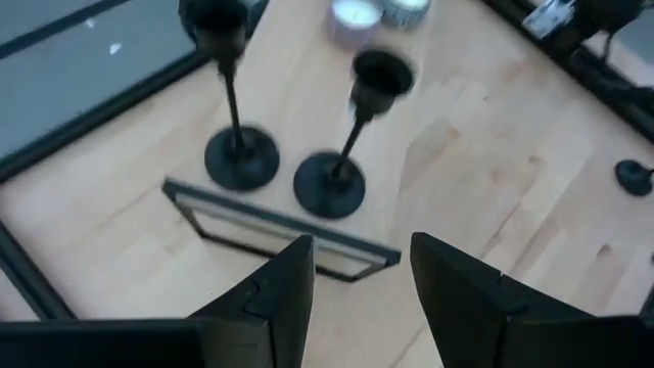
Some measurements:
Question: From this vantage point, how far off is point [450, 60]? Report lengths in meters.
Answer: 0.595 m

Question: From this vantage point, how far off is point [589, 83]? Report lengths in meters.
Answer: 0.618 m

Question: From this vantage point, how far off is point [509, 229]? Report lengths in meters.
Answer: 0.500 m

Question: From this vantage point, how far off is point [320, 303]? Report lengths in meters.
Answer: 0.417 m

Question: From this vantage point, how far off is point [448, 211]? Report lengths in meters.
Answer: 0.492 m

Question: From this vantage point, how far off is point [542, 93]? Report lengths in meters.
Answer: 0.605 m

